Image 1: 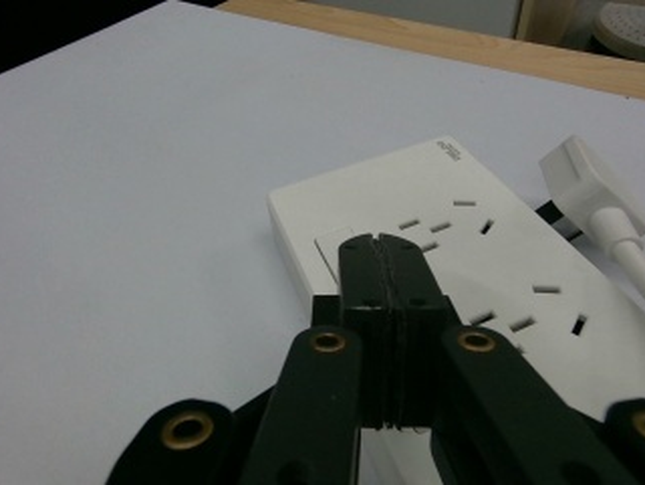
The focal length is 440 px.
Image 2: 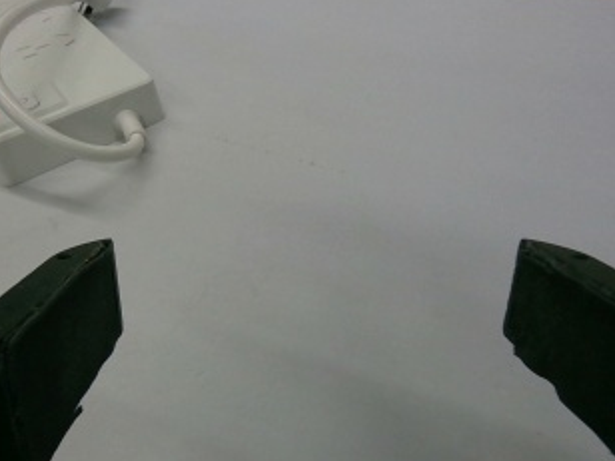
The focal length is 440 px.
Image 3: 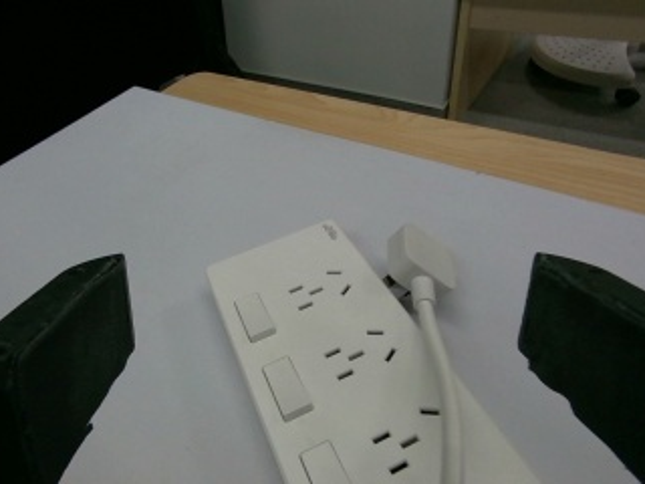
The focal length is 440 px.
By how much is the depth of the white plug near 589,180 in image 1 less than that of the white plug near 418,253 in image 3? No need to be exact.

94 millimeters

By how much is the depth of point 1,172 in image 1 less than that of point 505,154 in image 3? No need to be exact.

128 millimeters

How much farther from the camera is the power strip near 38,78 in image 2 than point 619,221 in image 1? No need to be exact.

78 millimeters

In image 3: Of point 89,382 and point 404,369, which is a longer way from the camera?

point 404,369

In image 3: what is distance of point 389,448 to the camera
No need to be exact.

about 175 millimeters

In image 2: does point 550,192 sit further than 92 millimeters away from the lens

yes

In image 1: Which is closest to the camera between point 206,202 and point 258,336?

point 258,336

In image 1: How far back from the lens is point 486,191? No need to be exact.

about 162 millimeters

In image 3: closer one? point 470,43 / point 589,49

point 470,43

